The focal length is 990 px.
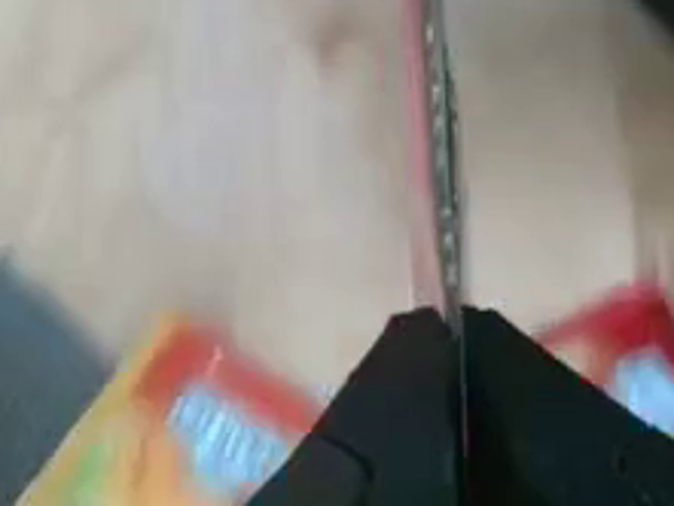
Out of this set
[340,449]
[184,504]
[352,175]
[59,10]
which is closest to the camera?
[340,449]

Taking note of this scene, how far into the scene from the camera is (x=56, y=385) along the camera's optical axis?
0.770 ft

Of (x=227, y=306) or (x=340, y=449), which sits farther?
(x=227, y=306)

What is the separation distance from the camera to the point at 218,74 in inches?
10.21

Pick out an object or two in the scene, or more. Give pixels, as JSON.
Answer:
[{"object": "red sachet", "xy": [431, 260]}]

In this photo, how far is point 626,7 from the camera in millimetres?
248

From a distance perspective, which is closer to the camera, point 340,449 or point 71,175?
point 340,449

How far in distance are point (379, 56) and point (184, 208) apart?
64 mm

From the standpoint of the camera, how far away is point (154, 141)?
255 millimetres

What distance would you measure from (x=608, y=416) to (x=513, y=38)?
0.19 meters

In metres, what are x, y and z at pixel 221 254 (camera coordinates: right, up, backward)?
(-0.028, 0.000, -0.241)

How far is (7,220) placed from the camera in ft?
0.83

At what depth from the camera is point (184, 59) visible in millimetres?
263

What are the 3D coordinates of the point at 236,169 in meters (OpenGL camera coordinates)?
(-0.025, 0.021, -0.249)

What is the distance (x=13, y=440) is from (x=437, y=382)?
0.17m

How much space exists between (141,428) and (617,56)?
14.5cm

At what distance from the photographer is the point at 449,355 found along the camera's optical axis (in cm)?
9.2

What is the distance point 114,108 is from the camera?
10.26 inches
